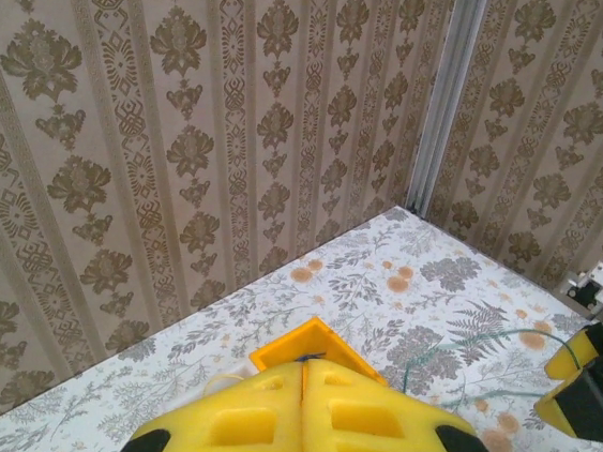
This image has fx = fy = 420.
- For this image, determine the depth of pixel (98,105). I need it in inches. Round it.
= 17
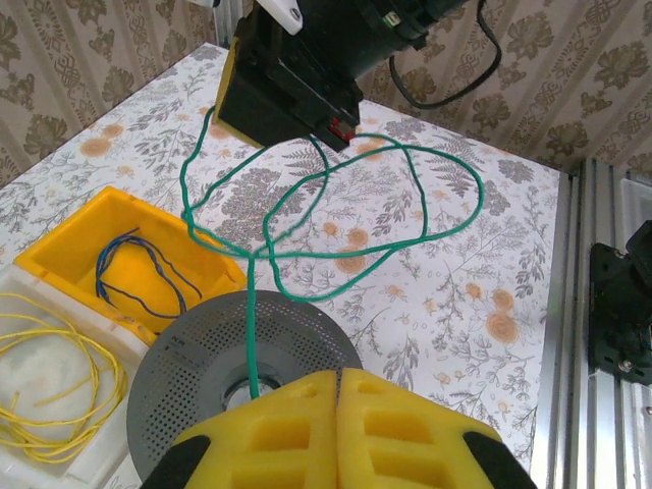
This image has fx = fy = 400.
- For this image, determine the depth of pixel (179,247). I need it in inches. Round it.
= 17
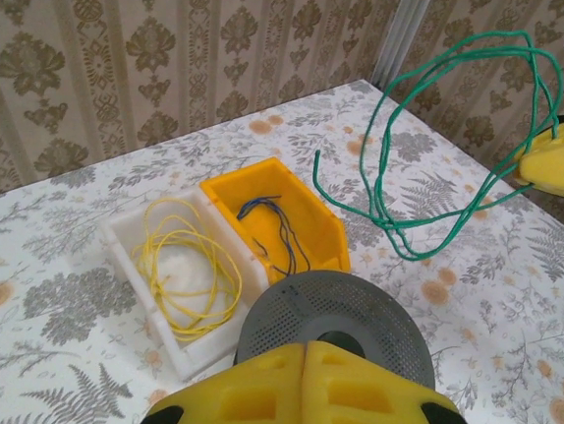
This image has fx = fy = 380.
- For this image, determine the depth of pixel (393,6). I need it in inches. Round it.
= 31
